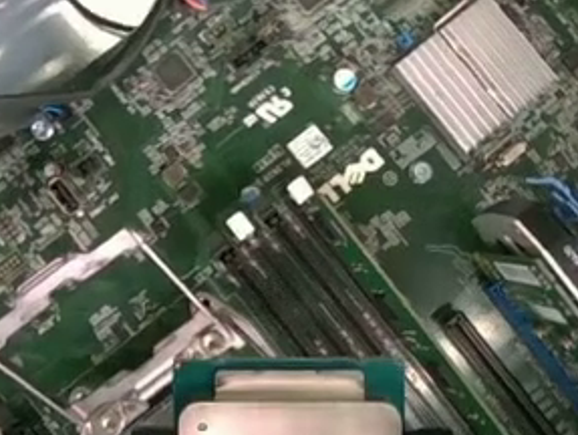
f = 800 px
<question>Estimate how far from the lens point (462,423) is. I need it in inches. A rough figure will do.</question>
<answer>12 inches</answer>
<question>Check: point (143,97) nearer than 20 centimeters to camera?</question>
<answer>Nope</answer>
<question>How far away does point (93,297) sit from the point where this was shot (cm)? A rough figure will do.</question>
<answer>29 centimeters</answer>
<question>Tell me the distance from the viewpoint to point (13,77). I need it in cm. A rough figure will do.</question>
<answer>30 centimeters</answer>
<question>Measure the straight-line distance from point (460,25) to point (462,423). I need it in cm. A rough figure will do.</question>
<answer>14 centimeters</answer>
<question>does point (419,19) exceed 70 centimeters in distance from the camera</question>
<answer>Nope</answer>
